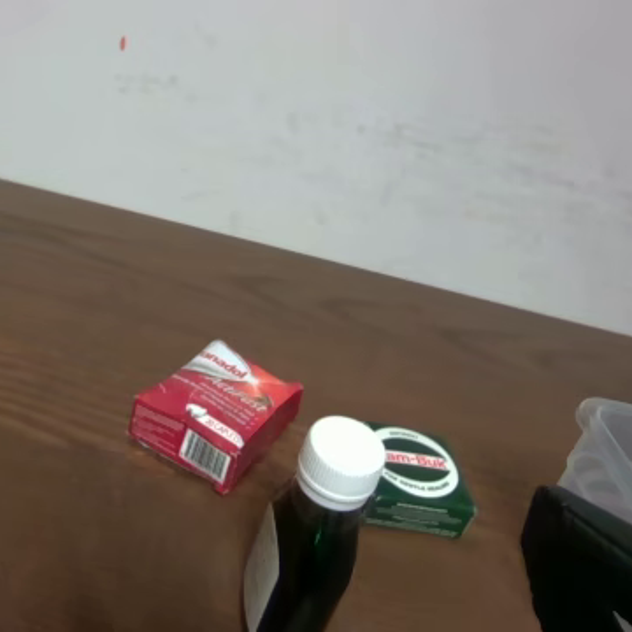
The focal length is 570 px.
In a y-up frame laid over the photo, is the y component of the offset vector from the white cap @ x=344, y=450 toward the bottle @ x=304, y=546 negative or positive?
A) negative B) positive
A) negative
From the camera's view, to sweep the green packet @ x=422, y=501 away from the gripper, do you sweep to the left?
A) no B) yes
A) no
